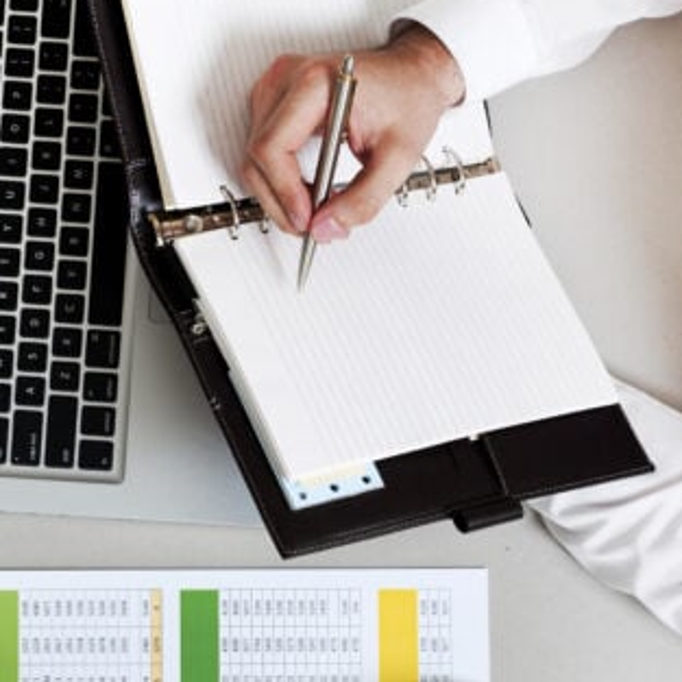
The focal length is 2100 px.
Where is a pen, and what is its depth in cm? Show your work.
Pixel: (330, 153)
Edges: (299, 293), (349, 53)
Size in the image = √((349 − 299)² + (293 − 53)²) = 245 px
True size ≈ 12.1 cm
Depth = focal length × true size ÷ size in the image = 2100 × 12.1 ÷ 245 = 103.7 cm
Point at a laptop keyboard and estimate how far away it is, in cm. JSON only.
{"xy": [25, 245], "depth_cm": 118.0}
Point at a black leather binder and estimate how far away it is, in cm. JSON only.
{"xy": [406, 476], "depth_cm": 104.7}
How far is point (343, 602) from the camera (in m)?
1.186
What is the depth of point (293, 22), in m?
1.103
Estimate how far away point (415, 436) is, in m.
1.035
